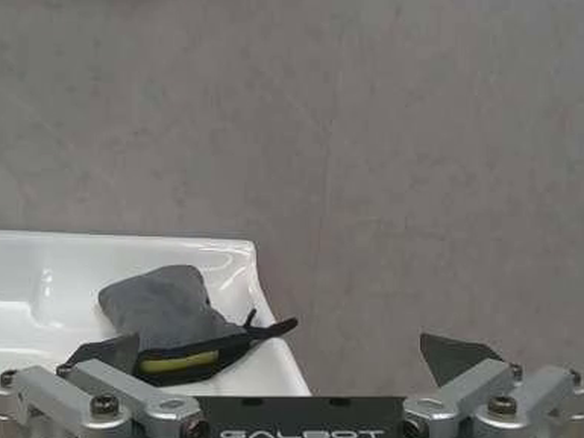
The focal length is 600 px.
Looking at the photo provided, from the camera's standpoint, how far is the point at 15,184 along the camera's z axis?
58.1 cm

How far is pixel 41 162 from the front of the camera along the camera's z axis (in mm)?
582

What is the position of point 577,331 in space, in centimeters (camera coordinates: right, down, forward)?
(36.6, 14.5, 78.6)

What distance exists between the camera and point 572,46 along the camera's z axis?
68.7 cm

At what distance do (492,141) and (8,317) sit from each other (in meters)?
0.55

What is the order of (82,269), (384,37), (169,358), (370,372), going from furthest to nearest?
(370,372) → (384,37) → (82,269) → (169,358)

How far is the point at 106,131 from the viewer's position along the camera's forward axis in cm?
59.0

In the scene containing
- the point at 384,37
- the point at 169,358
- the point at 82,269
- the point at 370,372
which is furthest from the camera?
the point at 370,372

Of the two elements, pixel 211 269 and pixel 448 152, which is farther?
pixel 448 152

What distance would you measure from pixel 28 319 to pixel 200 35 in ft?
1.07

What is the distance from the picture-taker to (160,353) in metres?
0.45

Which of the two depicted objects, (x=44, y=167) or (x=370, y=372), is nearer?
(x=44, y=167)

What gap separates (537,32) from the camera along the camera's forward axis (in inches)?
26.49

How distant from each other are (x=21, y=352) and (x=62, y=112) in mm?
236

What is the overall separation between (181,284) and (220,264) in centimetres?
8.0

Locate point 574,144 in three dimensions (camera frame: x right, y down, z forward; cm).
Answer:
(33.2, -8.8, 71.7)

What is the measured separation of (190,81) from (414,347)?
1.375ft

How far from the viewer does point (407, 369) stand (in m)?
0.74

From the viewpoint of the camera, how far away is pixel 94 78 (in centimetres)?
57.4

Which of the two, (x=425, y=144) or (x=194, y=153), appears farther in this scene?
(x=425, y=144)

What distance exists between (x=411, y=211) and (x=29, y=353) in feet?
1.42

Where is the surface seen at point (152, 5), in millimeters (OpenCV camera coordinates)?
(-139, -212, 570)

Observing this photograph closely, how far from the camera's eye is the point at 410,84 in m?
0.66
